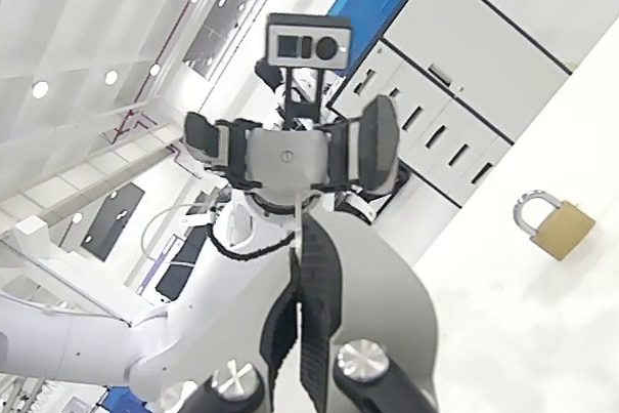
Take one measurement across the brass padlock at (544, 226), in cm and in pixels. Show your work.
Physical size ~ 4.1 cm
Edge pixels: (533, 242), (564, 202)
Apparent size = sqrt((564 - 533)**2 + (242 - 202)**2) = 51 px
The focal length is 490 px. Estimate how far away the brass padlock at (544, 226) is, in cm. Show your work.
Depth = focal length * physical size / apparent size = 490 * 4.1 / 51 = 39.4 cm
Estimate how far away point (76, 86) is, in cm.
516.6
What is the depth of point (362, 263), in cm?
10.5
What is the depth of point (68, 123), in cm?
537.1
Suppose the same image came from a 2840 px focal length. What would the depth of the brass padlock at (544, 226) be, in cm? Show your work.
Depth = focal length * physical size / apparent size = 2840 * 4.1 / 51 = 228.3 cm
